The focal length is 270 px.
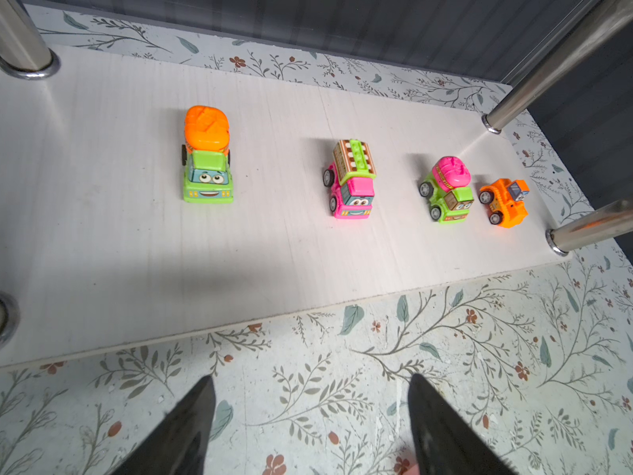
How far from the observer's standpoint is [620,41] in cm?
48.6

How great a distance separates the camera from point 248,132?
211mm

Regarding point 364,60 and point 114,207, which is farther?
point 364,60

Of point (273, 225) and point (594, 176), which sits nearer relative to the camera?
point (273, 225)

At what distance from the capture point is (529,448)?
0.860 ft

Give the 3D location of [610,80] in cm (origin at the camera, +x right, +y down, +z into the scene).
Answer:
(54.1, -27.1, 50.0)

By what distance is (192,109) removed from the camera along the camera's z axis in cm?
15.9

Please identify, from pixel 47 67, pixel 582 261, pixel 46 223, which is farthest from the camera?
pixel 582 261

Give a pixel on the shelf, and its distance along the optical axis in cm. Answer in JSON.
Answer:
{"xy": [96, 206], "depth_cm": 15.1}

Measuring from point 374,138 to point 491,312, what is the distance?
23.4cm

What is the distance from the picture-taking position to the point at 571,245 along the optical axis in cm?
28.3

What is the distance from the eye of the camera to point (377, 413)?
0.739ft

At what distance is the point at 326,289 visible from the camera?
182 millimetres

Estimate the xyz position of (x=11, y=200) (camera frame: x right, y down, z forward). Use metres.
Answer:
(-0.162, -0.018, 0.138)

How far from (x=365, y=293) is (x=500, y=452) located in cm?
21.0

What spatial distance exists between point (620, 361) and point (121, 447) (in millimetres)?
559

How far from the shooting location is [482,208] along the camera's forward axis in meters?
0.28

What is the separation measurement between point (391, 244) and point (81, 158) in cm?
21.7
